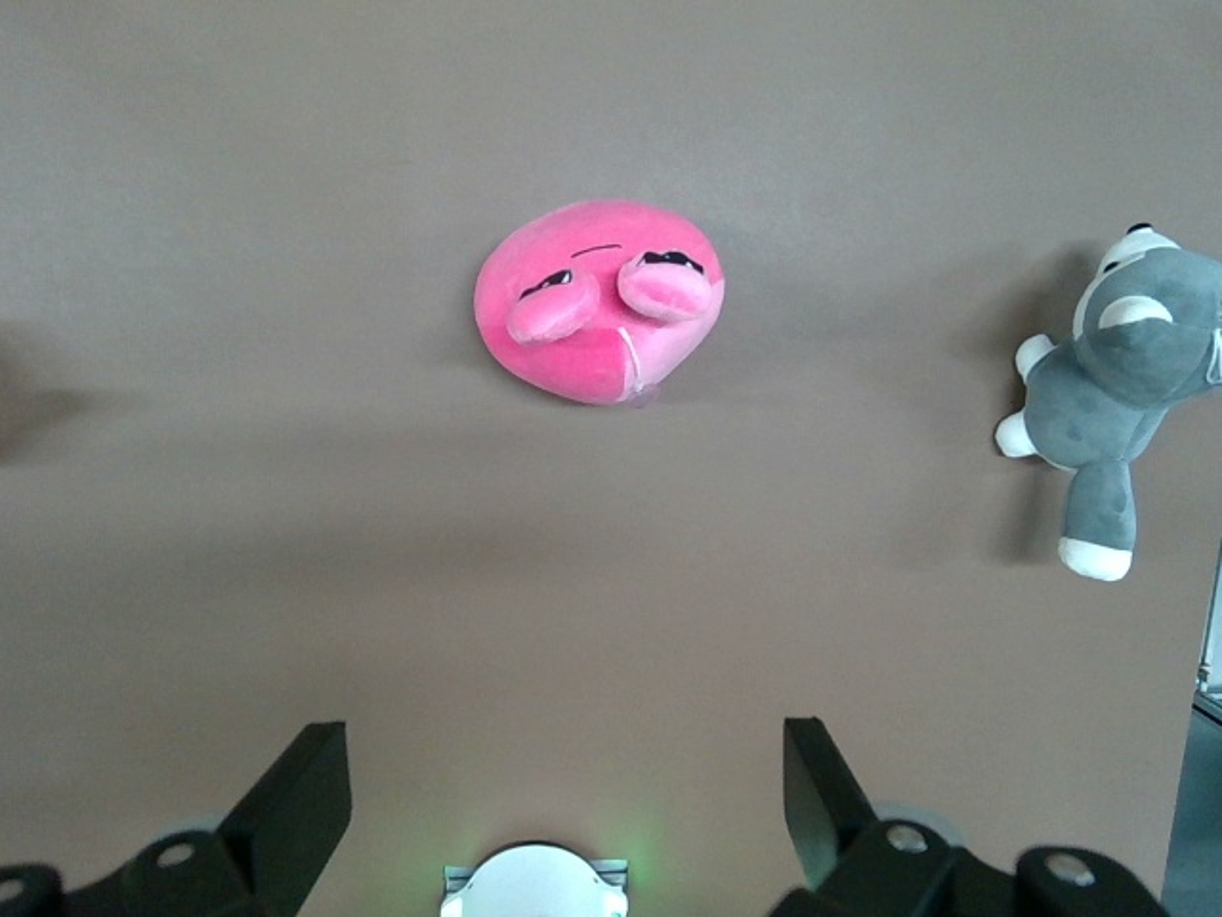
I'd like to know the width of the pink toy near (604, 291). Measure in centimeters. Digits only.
16.4
